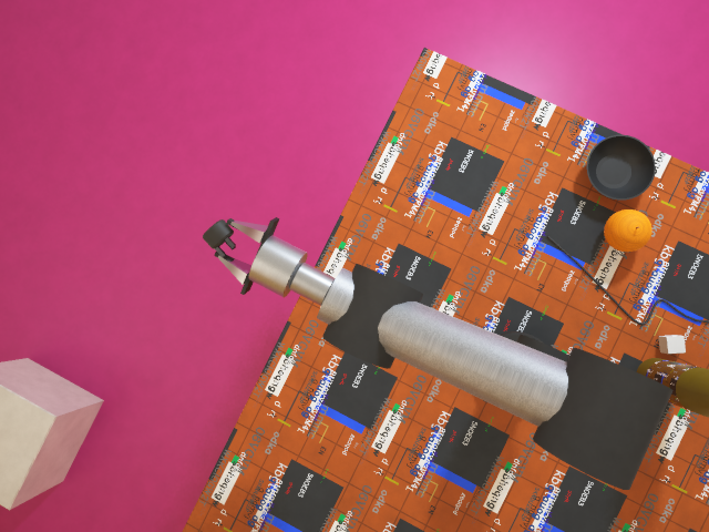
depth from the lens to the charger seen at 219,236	0.76m
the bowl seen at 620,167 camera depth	1.07m
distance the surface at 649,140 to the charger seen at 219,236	1.81m
